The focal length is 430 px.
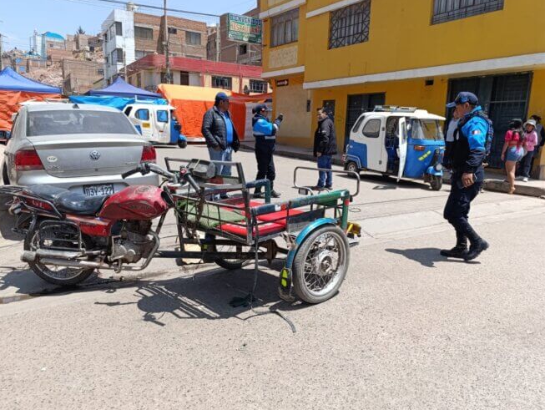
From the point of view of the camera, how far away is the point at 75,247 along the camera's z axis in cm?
401

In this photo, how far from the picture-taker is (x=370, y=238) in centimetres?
641

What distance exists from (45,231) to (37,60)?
3398 inches

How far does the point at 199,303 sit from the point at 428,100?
13.8 metres

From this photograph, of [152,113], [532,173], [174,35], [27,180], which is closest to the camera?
[27,180]

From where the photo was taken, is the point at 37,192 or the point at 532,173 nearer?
the point at 37,192

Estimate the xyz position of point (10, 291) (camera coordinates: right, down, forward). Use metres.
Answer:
(-2.52, 0.83, 4.06)

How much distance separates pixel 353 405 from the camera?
2509 millimetres

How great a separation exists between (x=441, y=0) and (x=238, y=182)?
1344cm

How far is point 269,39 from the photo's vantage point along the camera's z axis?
75.5 ft

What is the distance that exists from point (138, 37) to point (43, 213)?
54.4 metres

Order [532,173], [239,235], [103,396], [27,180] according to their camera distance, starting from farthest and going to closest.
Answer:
[532,173], [27,180], [239,235], [103,396]

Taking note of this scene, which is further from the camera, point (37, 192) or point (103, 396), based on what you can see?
point (37, 192)

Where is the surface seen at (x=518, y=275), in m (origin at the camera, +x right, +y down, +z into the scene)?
(2.76, 0.80, 4.80)

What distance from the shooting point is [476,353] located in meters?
3.12

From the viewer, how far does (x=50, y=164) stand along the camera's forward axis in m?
5.06

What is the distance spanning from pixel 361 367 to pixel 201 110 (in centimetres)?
2321

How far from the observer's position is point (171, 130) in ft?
68.2

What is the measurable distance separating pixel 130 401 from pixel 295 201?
2.00 m

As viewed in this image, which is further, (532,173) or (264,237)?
(532,173)

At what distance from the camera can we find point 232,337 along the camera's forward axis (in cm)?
326

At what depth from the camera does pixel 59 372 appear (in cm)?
278

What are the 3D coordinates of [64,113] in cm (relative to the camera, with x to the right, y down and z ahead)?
(-285, -126, 582)
